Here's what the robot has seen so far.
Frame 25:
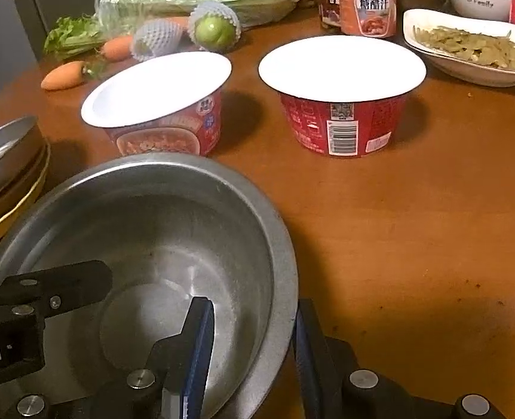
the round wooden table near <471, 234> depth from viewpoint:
17.7 centimetres
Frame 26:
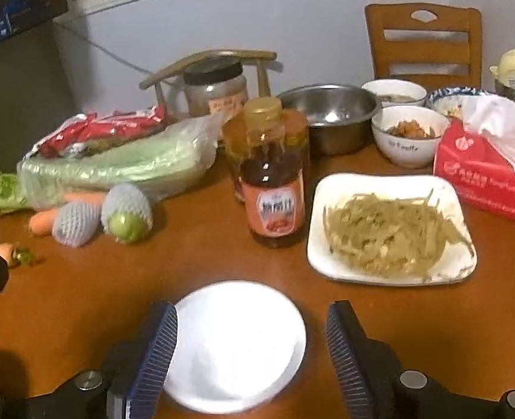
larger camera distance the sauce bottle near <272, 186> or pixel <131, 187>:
Pixel <131, 187>
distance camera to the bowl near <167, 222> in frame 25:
17.8 centimetres
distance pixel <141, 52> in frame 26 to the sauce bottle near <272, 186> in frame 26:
120.0 centimetres
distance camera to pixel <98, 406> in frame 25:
6.6 centimetres
